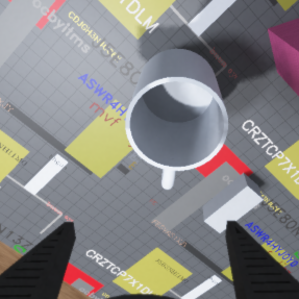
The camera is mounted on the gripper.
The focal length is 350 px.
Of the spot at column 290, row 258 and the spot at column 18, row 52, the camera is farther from the spot at column 290, row 258.
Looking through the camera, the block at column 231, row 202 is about 34.1 cm away.
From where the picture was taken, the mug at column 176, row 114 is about 32.2 cm away.
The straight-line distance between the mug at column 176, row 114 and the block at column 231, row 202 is 10.5 cm.
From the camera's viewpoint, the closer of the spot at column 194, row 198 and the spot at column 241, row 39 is the spot at column 241, row 39.
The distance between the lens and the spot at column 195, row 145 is 27.7 cm.
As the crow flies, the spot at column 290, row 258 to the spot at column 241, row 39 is 26.8 cm.
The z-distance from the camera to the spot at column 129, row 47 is 30.0 cm.
